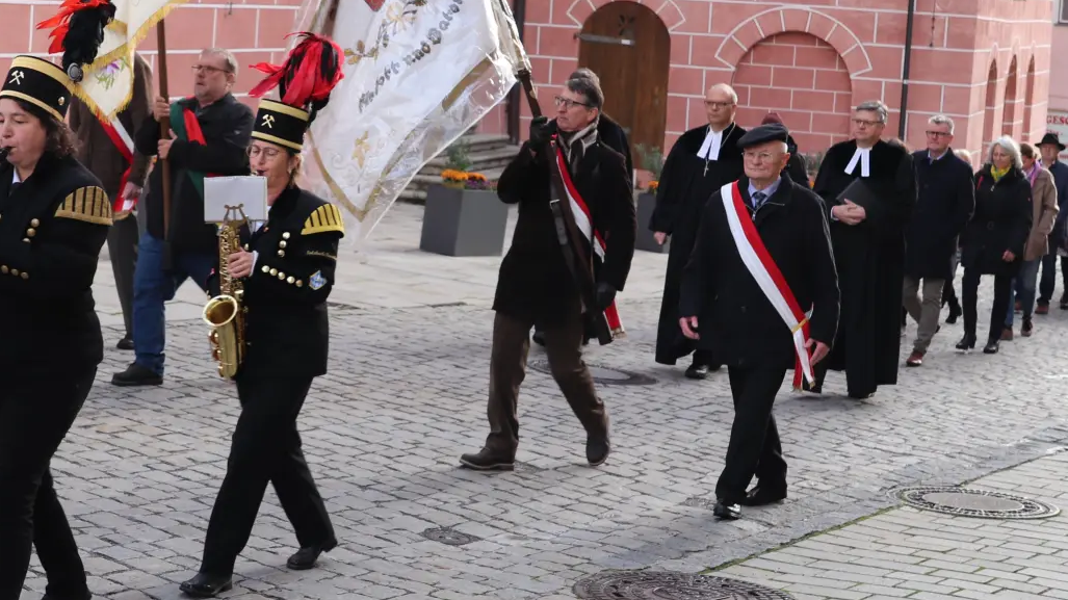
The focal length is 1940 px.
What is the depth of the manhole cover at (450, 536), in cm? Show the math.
Endpoints: (420, 533), (479, 540)
Real size ≈ 23.4 cm
Apparent size = √((479 − 420)² + (540 − 533)²) = 59 px
Depth = focal length × real size / apparent size = 1940 × 23.4 / 59 = 769.4 cm
